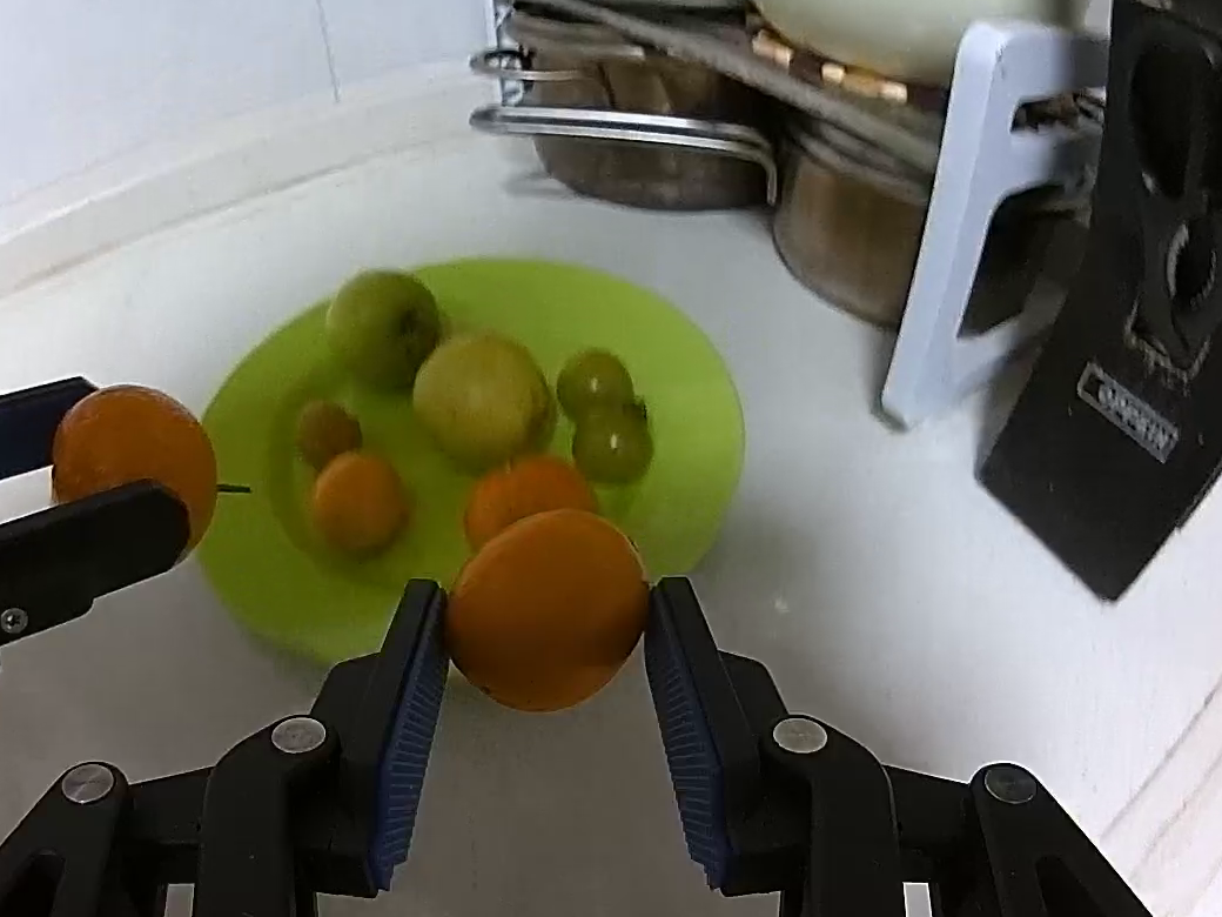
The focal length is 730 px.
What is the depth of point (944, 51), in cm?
20.4
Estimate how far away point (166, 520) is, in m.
0.116
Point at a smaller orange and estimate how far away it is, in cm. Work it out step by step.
Position in the image: (545, 624)
Edges: (446, 614), (646, 578)
Size in the image = sqrt((646 - 446)**2 + (614 - 578)**2) = 203 px
Real size ~ 3.2 cm
Distance = focal length * real size / size in the image = 730 * 3.2 / 203 = 11.5 cm
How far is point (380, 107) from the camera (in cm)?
49.6
